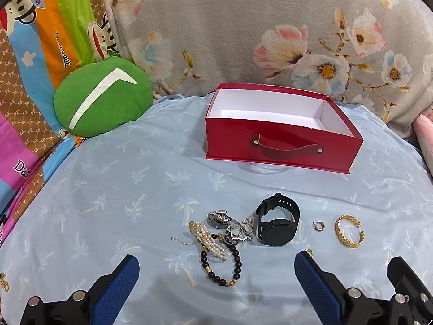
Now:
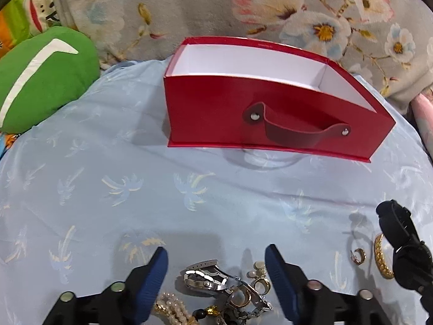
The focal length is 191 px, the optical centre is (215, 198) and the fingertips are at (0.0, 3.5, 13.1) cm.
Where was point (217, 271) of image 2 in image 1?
[225, 216]
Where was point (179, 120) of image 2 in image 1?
[214, 143]
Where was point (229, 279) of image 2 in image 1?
[231, 220]
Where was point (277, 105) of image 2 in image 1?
[269, 136]
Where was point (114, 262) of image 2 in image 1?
[170, 212]
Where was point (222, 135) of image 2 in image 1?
[238, 153]
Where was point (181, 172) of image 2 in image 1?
[212, 172]
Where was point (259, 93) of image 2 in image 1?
[258, 128]
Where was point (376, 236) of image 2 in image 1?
[338, 218]
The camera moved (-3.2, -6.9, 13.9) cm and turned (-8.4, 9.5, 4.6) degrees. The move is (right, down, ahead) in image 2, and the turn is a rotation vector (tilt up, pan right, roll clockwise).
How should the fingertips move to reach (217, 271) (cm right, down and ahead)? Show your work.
In image 1: (225, 216)
Lens distortion: small
With the camera's turn undone = (225, 216) rotated by (8.4, -9.5, -4.6) degrees = (194, 188)
Parallax in y = 188 - 271 = -83 px
Pixels from centre = 188 - 198 = -10 px
Depth = (focal length × move down - pixels from centre × move ahead) / parallax = (191 × (-6.9) - (-10) × 13.9) / (-83) = (-1317.9 - (-139)) / (-83) = -1178.9 / (-83) = 14.2 cm
Right of the camera ≈ 0.2 cm
Down from the camera ≈ 5.8 cm
Offset = (right, down, depth) - fingertips = (0.2, 5.8, 14.2) - (0.0, 3.5, 13.1) = (0.2, 2.3, 1.1) cm
Between the fingers? no
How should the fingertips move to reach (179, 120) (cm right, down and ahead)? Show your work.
In image 1: (214, 143)
Lens distortion: small
With the camera's turn undone = (214, 143) rotated by (8.4, -9.5, -4.6) degrees = (175, 111)
Parallax in y = 111 - 120 = -9 px, too small to triangulate
Estimated depth ≈ 19.7 cm
Right of the camera ≈ -3.9 cm
Down from the camera ≈ -8.7 cm
Offset = (right, down, depth) - fingertips = (-3.9, -8.7, 19.7) - (0.0, 3.5, 13.1) = (-3.9, -12.2, 6.6) cm
Between the fingers? no
